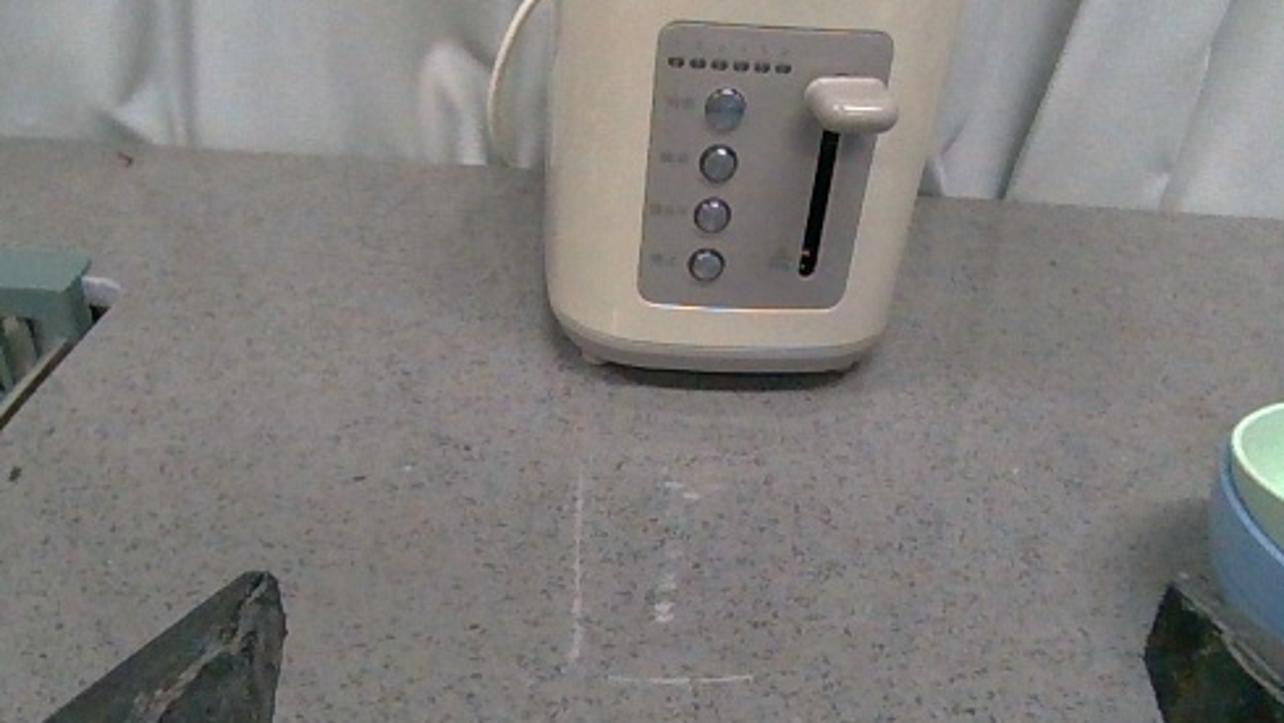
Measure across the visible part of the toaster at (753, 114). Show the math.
Real size ≈ 15.0 cm
Edges: (553, 107), (933, 122)
Size in pixels = √((933 − 553)² + (122 − 107)²) = 380 px
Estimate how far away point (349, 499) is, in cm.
39.0
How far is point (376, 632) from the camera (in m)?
0.334
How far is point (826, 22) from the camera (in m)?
0.378
